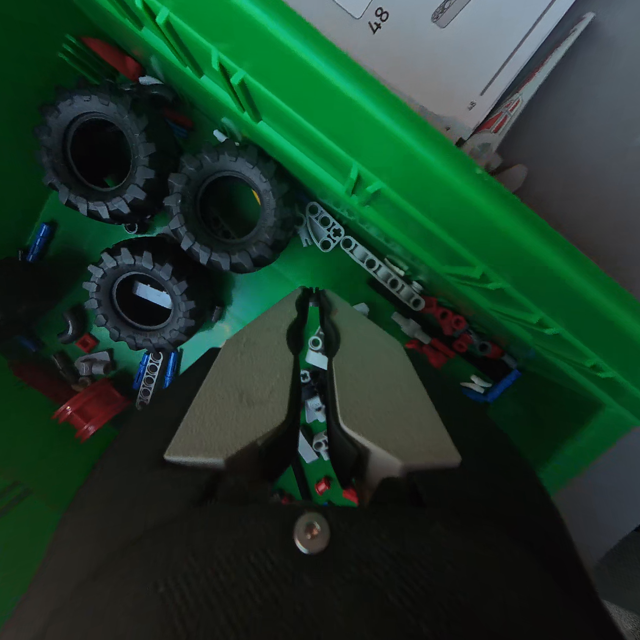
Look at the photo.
If I'm looking through this camera, how far away is the green bin seen at (306,121)? ~8.2 cm
Report the depth value at the grey beam seen at (380,267). ~15.8 cm
From the green bin seen at (306,121), how far is the grey beam seen at (380,267)? ~8.8 cm
Looking at this photo, would you say point (52,370) is nearer to the camera than point (590,186)? no
Which is closer: point (214,256), point (133,516)? point (133,516)
Which sits further from the lens, point (464,355) or point (493,248)? point (464,355)
